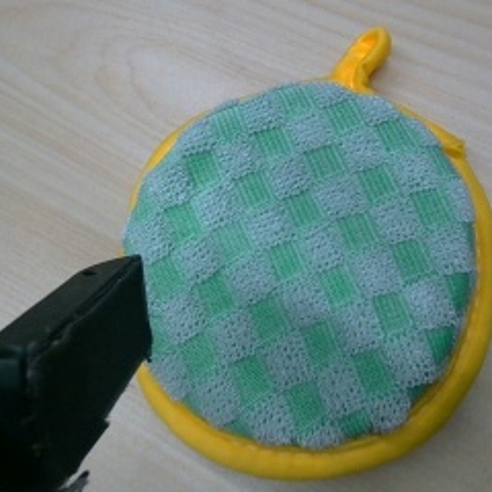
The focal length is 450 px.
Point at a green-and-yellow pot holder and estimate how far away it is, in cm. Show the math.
Location: (312, 269)
Opposite edges: (222, 105), (396, 456)
Apparent size = sqrt((396 - 222)^2 + (456 - 105)^2) = 392 px
Actual size ≈ 11.1 cm
Depth = focal length * actual size / apparent size = 450 * 11.1 / 392 = 12.7 cm
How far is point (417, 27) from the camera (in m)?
0.172
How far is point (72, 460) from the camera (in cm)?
6.6
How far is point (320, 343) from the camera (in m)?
0.119
